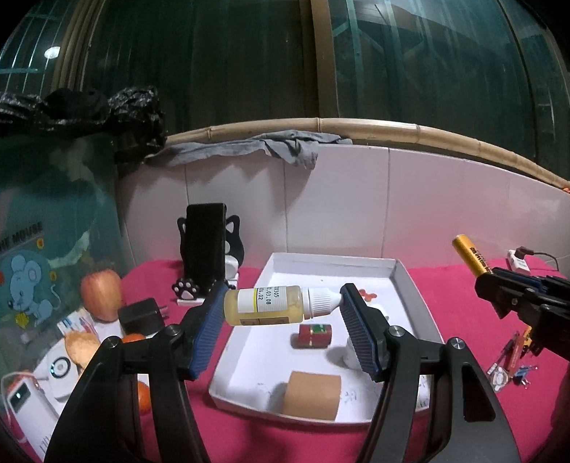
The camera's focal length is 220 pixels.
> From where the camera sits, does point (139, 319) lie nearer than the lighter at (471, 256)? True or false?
False
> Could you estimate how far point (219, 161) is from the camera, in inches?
Maybe 15 in.
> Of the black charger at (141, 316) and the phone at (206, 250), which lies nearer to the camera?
It looks like the black charger is nearer.
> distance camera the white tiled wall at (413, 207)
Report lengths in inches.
16 in.
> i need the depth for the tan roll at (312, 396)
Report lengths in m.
Approximately 0.15 m.
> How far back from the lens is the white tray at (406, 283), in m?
Roughly 0.34 m from the viewpoint.
